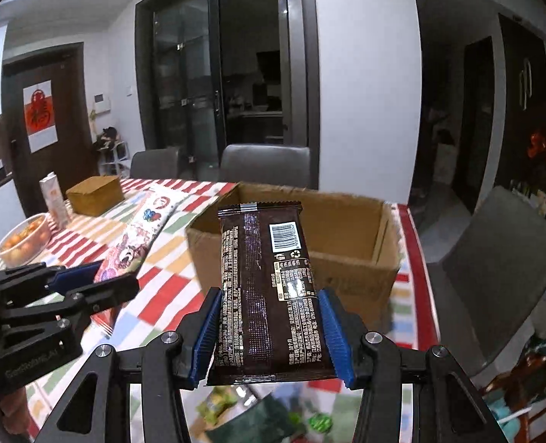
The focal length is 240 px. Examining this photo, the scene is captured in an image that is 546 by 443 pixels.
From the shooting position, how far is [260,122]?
340.7 centimetres

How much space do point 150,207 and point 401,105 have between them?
1.385 metres

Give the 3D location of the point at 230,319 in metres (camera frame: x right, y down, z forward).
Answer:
(-0.020, 0.047, 0.106)

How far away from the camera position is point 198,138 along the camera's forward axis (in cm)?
180.9

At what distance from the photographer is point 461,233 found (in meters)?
1.741

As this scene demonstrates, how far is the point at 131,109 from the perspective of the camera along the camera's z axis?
1.744 m

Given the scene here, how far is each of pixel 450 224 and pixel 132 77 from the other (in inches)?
131.64

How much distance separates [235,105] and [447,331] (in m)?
3.772

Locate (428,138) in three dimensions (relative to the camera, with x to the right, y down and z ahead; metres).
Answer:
(2.444, -1.329, 2.964)

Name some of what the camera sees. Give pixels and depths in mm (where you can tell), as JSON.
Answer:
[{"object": "dark green pouch", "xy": [249, 421], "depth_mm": 173}, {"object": "white barcode", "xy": [283, 237], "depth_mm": 141}, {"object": "tan woven box", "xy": [95, 195], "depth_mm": 636}, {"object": "carton", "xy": [53, 199]}]

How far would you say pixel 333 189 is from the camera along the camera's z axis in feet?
4.894

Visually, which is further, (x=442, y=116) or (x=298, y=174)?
(x=442, y=116)

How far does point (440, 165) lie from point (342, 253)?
338.4 cm

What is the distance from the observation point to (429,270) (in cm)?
69.7

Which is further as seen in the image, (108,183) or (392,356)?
(108,183)

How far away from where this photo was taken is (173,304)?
34.6 cm

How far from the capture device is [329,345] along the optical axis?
8.9 centimetres

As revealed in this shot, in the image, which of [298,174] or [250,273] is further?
[298,174]
